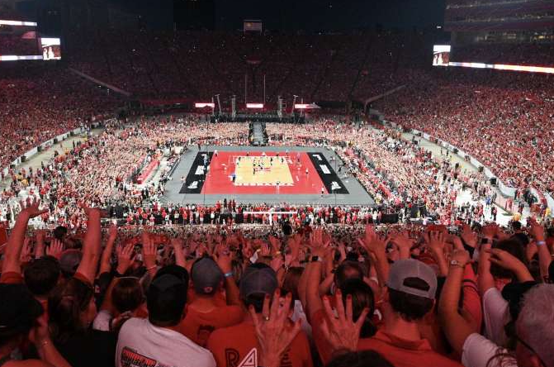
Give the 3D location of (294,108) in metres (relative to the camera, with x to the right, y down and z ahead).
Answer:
(2.36, -10.19, 66.08)

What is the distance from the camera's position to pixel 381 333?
119 inches

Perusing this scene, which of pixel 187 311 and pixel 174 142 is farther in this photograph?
pixel 174 142

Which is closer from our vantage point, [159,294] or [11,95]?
[159,294]

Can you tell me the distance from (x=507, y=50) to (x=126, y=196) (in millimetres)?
50566

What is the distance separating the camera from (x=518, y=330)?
6.81 feet

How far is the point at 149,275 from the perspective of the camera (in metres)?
5.08

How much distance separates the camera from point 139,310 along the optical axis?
163 inches

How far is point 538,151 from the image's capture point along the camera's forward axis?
115 feet

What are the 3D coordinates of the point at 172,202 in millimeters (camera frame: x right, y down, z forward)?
(-6488, 1152, 30396)

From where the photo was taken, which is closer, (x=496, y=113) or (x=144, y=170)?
(x=144, y=170)

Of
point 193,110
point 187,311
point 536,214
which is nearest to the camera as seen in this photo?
point 187,311

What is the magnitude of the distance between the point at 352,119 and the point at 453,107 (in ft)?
41.5

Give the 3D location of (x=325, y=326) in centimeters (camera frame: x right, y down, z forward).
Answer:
(27, 78, 268)

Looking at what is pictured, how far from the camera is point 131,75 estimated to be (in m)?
72.1

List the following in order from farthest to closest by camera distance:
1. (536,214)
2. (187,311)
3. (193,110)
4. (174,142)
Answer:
(193,110) → (174,142) → (536,214) → (187,311)

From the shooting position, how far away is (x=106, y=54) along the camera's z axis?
249ft

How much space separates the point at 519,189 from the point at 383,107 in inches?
1438

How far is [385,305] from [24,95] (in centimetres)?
5903

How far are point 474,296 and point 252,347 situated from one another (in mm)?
1922

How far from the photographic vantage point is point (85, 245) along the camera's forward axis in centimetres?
460

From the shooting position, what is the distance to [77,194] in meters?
27.9

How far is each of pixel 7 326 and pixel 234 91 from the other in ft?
231
